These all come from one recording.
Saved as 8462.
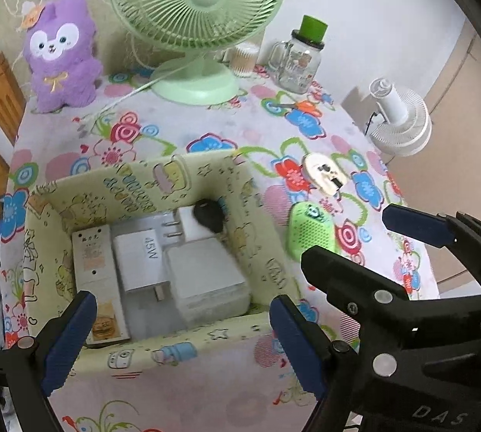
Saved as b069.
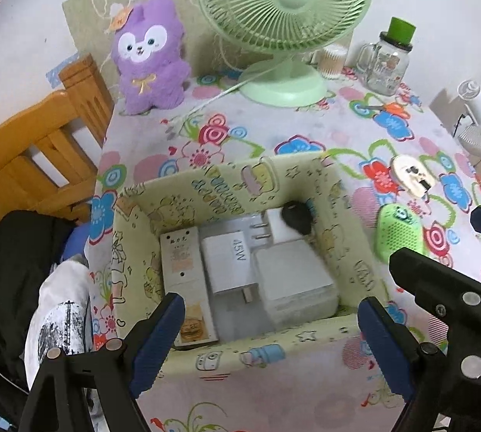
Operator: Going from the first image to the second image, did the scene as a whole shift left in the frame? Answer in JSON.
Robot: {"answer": "no"}
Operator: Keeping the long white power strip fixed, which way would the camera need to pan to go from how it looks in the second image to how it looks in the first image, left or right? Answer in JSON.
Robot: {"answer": "right"}
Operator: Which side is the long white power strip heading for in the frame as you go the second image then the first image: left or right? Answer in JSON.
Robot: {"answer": "left"}
